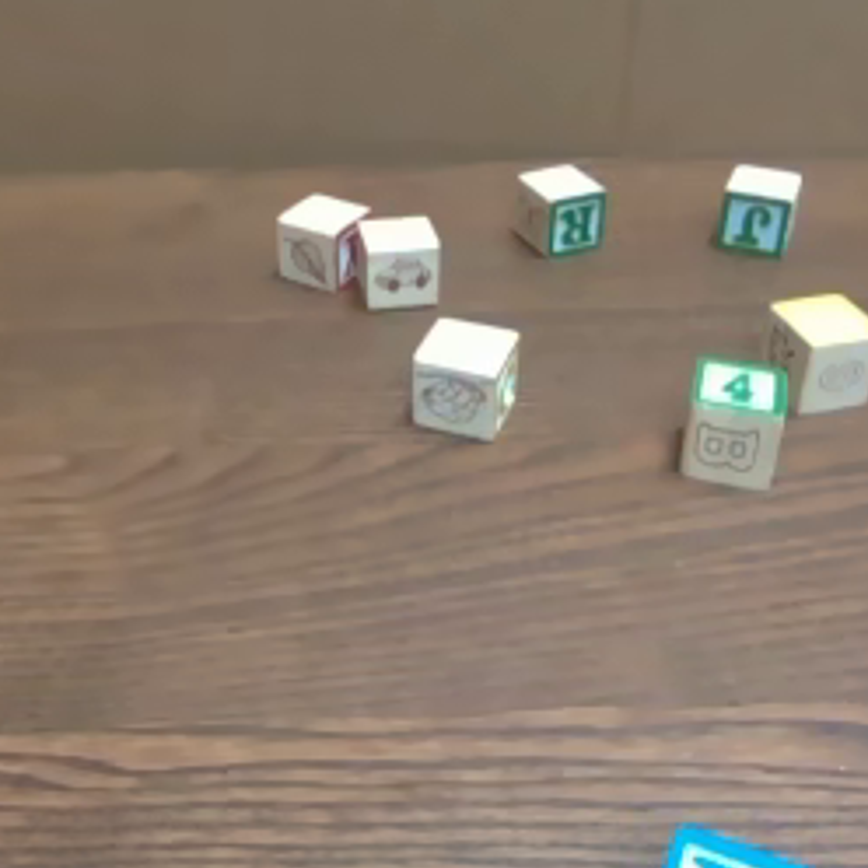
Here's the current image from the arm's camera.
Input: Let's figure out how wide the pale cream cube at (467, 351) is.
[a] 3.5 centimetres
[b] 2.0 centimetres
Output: a
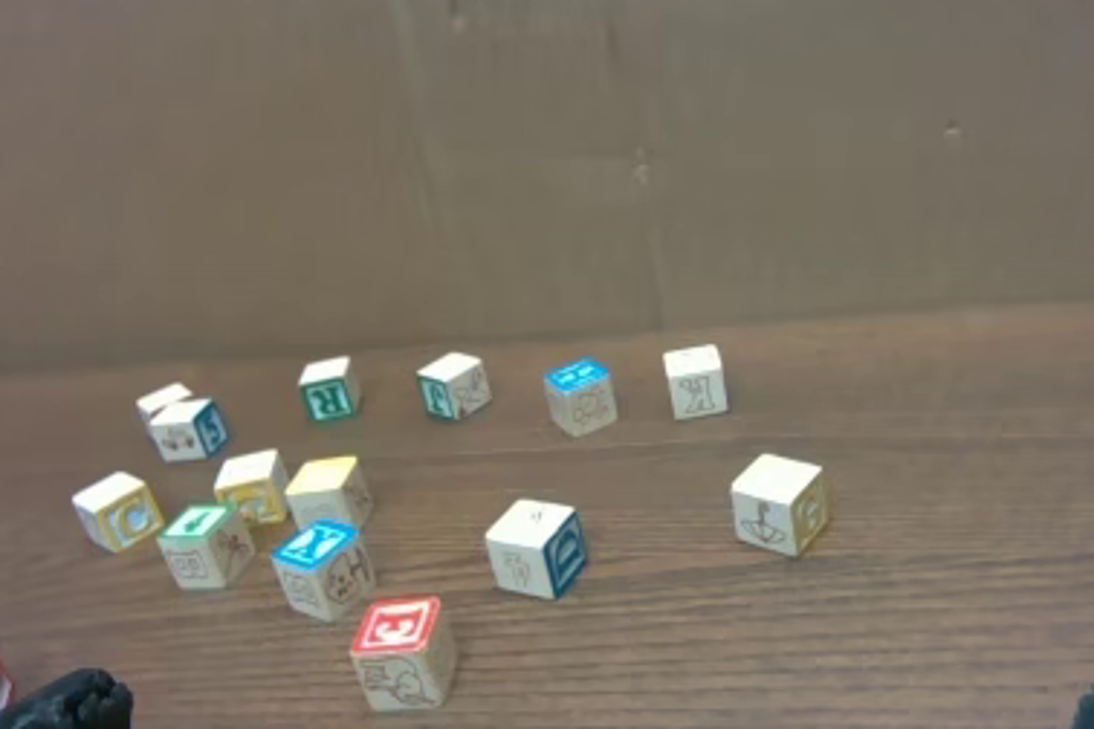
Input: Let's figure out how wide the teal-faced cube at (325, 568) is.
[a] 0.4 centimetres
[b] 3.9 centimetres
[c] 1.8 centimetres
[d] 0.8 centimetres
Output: b
